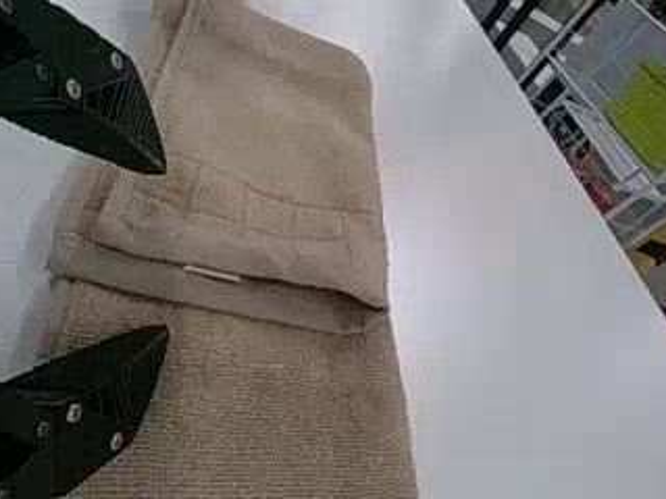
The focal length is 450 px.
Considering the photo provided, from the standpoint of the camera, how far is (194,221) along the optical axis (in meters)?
0.222

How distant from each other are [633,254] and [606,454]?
2.056 m

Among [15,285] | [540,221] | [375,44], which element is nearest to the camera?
[15,285]

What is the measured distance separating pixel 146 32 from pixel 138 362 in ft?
0.902

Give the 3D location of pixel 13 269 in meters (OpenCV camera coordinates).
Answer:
(-0.138, 0.009, 0.193)

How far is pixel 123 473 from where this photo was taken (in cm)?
16.2

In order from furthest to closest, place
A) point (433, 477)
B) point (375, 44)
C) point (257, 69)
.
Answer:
point (375, 44) > point (257, 69) > point (433, 477)

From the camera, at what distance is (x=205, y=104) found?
28.3 centimetres

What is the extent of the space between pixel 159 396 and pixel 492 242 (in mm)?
292

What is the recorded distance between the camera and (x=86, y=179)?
8.83 inches

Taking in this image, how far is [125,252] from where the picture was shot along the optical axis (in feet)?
0.697

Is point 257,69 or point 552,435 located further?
point 257,69

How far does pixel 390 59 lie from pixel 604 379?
385 millimetres

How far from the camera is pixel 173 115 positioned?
10.39 inches

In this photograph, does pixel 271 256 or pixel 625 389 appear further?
pixel 625 389

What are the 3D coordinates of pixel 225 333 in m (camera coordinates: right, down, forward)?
(-0.050, 0.039, 0.210)

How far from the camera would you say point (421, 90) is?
502 mm

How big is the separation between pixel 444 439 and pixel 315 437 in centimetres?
8.0

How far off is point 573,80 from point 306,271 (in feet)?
5.982

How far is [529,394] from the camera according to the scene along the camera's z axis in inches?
11.45

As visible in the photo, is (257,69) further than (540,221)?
No

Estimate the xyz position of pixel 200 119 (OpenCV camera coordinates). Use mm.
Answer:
(-80, -79, 273)

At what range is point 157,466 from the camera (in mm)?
167
